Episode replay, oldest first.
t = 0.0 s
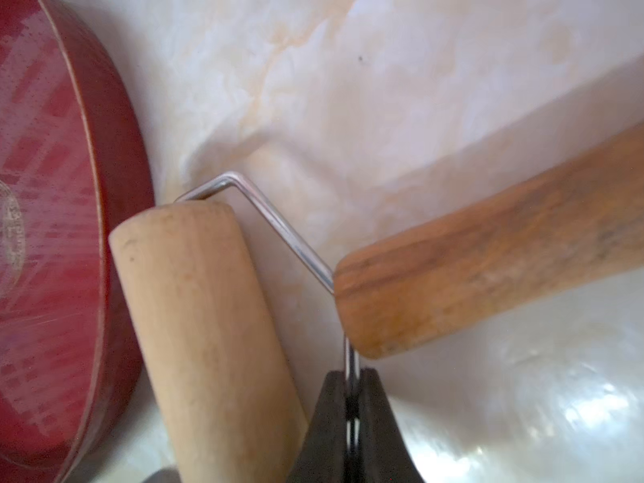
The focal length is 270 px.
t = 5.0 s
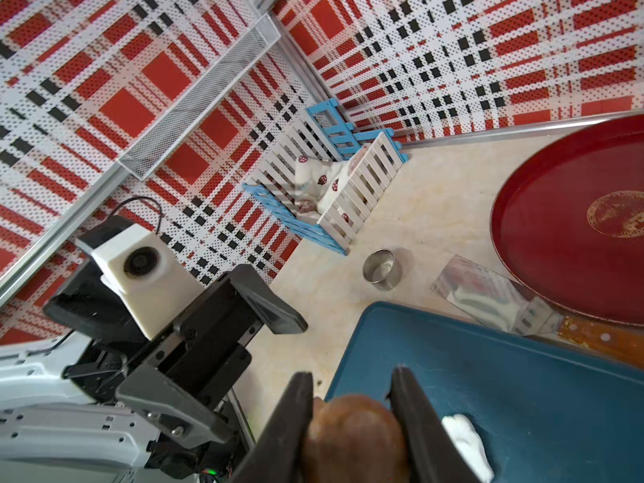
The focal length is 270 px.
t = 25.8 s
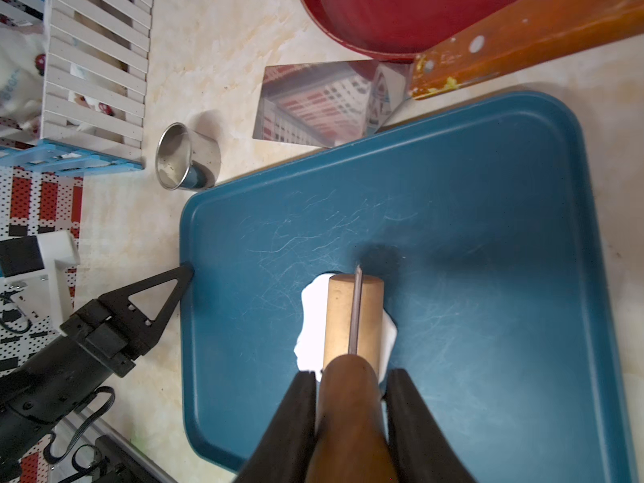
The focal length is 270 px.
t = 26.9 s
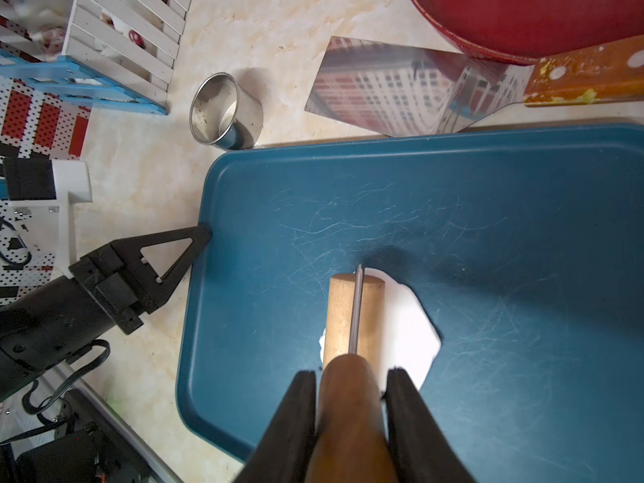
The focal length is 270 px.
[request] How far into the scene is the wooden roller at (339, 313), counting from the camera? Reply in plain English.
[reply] The estimated depth of the wooden roller at (339, 313) from the camera is 16.2 centimetres.
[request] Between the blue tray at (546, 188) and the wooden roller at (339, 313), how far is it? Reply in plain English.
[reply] Measured point to point, the wooden roller at (339, 313) and the blue tray at (546, 188) are 14.3 centimetres apart.
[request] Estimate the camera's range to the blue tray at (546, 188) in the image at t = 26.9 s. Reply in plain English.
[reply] The distance from the camera to the blue tray at (546, 188) in the image at t = 26.9 s comes out to 15.0 centimetres.
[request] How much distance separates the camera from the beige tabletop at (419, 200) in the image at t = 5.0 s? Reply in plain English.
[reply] The z-distance from the camera to the beige tabletop at (419, 200) in the image at t = 5.0 s is 57.8 centimetres.
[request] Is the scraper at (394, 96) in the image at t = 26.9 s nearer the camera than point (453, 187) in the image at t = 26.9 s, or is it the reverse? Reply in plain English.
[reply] Looking at the scraper at (394, 96) in the image at t = 26.9 s and point (453, 187) in the image at t = 26.9 s, what sits nearer the lens is point (453, 187) in the image at t = 26.9 s.
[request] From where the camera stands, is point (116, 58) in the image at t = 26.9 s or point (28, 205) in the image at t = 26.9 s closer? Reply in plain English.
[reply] Checking point (116, 58) in the image at t = 26.9 s against point (28, 205) in the image at t = 26.9 s, the one with less depth is point (28, 205) in the image at t = 26.9 s.
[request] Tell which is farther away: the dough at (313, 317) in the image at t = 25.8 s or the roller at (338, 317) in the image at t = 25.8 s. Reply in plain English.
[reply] Between the roller at (338, 317) in the image at t = 25.8 s and the dough at (313, 317) in the image at t = 25.8 s, the one that lies farther from the camera is the dough.
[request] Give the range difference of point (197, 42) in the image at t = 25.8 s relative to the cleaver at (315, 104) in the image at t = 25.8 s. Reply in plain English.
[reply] The distance from the camera to point (197, 42) in the image at t = 25.8 s exceeds that to the cleaver at (315, 104) in the image at t = 25.8 s by 9.3 centimetres.
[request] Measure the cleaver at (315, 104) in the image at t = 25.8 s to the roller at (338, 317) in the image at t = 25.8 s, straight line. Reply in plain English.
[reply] The estimated distance from the roller at (338, 317) in the image at t = 25.8 s to the cleaver at (315, 104) in the image at t = 25.8 s is 16.4 centimetres.
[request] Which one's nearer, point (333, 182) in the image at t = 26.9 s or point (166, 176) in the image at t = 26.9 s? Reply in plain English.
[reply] Checking point (333, 182) in the image at t = 26.9 s against point (166, 176) in the image at t = 26.9 s, the one with less depth is point (333, 182) in the image at t = 26.9 s.
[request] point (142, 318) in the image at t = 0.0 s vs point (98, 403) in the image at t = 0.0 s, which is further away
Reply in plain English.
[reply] Looking at point (142, 318) in the image at t = 0.0 s and point (98, 403) in the image at t = 0.0 s, the one further back is point (98, 403) in the image at t = 0.0 s.
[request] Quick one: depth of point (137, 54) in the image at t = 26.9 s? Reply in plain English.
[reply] Relative to the camera, point (137, 54) in the image at t = 26.9 s sits at a depth of 35.7 centimetres.
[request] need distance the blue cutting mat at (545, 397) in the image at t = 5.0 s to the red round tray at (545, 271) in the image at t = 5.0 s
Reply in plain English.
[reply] The Euclidean distance from the blue cutting mat at (545, 397) in the image at t = 5.0 s to the red round tray at (545, 271) in the image at t = 5.0 s measures 14.7 centimetres.
